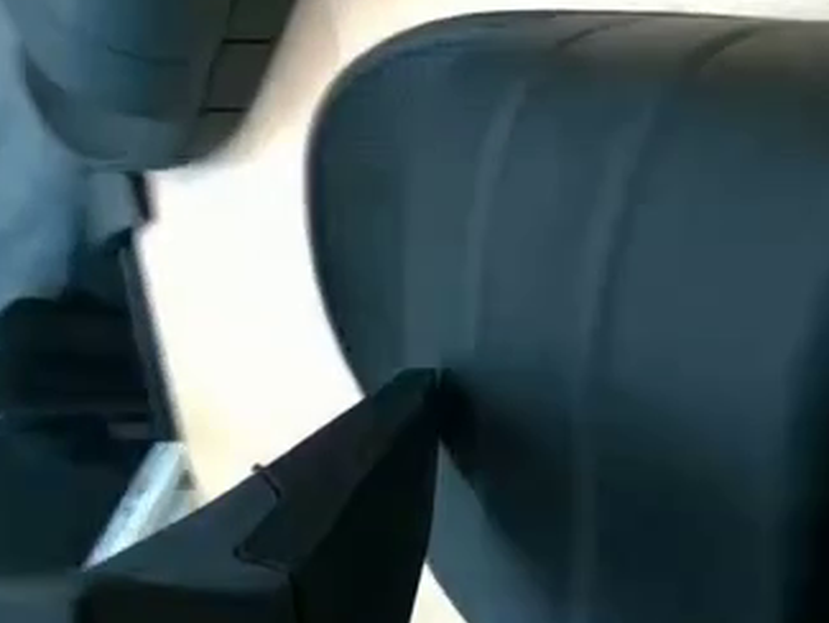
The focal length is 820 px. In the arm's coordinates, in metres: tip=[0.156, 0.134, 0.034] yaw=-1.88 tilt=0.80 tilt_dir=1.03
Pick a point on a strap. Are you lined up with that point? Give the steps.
Strap: pixel (542, 358)
Where the gripper would land, going straight down: (602, 397)
Offset right in the image ≈ 0.003 m
Offset up in the image ≈ 0.009 m
Image right, in the arm's axes = (cos(yaw), sin(yaw)) = (cos(-1.88), sin(-1.88)) = (-0.304, -0.953)
Image up, in the arm's axes = (-sin(yaw), cos(yaw)) = (0.953, -0.304)
Move = offset right × image right + offset up × image up = 0.003 × (-0.304, -0.953) + 0.009 × (0.953, -0.304) = (0.008, -0.006) m
Goal = tip + move = (0.156, 0.134) + (0.008, -0.006) = (0.164, 0.128) m
Length of the move = √(0.008² + (-0.006)²) = 0.010 m
Lined up (within 0.02 m)? 0.010 < 0.02, so yes
